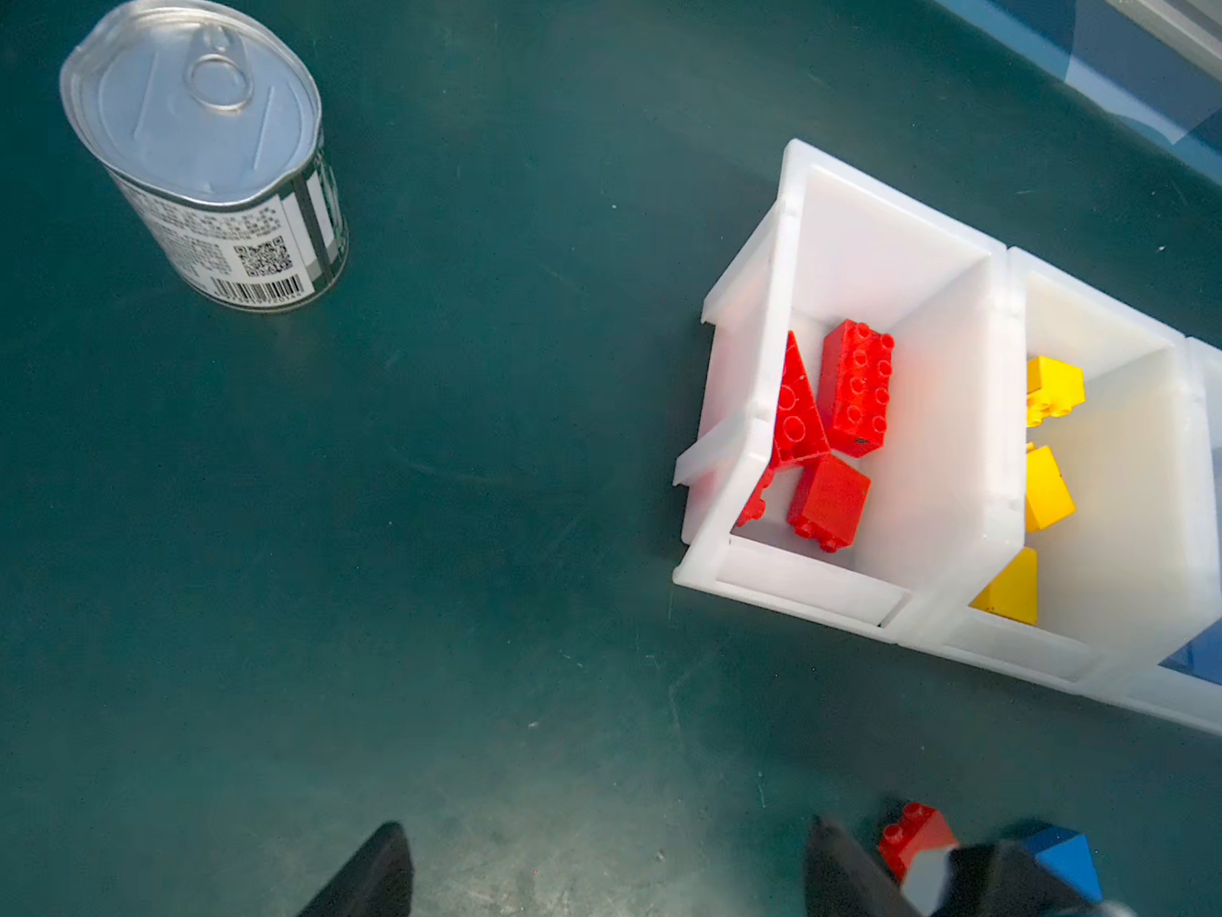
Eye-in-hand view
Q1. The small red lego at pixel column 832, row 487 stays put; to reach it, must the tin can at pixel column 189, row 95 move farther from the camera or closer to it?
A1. farther

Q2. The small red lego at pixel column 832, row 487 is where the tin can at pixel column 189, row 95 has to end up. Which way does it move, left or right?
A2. right

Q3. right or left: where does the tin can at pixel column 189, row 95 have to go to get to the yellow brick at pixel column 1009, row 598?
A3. right

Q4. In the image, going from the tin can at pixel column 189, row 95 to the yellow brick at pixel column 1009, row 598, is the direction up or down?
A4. down

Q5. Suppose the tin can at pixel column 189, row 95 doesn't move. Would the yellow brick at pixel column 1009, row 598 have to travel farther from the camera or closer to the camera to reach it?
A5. closer

